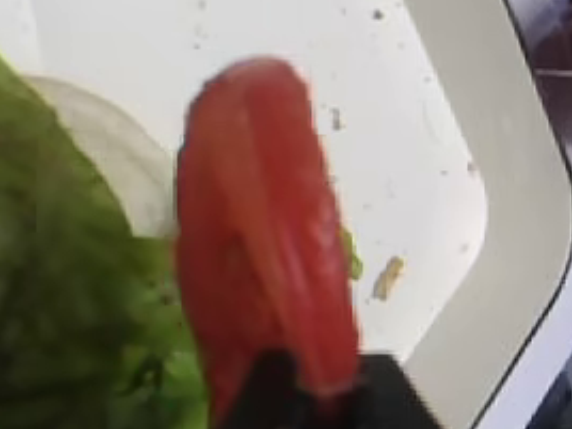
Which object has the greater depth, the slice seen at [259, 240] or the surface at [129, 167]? the surface at [129, 167]
